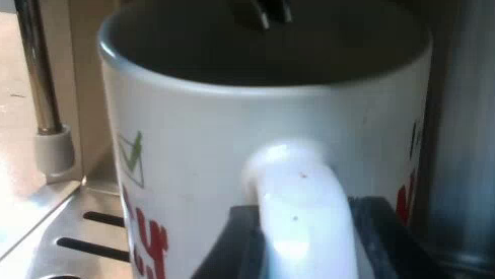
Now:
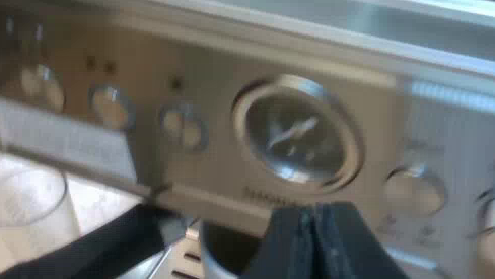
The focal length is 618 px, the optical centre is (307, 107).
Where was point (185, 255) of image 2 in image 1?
[88, 215]
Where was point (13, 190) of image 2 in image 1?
out of view
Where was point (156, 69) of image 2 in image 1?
out of view
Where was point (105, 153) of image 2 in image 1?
out of view
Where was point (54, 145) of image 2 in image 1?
out of view
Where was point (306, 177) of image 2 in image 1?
out of view
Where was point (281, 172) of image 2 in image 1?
out of view
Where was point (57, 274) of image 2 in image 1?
out of view
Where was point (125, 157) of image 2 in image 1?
out of view
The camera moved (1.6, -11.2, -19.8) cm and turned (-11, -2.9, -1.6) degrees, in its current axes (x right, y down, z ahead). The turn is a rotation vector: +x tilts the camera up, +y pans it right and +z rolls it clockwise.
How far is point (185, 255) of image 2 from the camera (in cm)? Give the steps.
Match in image 1: (88, 215)
Lens distortion: small
Corrected for the turn = (88, 215) rotated by (11, 2.9, 1.6) degrees = (124, 89)
Disparity in y = 89 - 255 = -166 px
Pixels from centre = 89 - 107 = -18 px
Depth = (focal length * move down - pixels from centre * move ahead) / disparity = (618 * (-11.2) - (-18) * (-19.8)) / (-166) = (-6921.6 - 356.4) / (-166) = -7278 / (-166) = 43.8 cm
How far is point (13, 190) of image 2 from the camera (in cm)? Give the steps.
Match in image 1: out of view, so can't triangulate
Depth by eye ≈ 42.7 cm
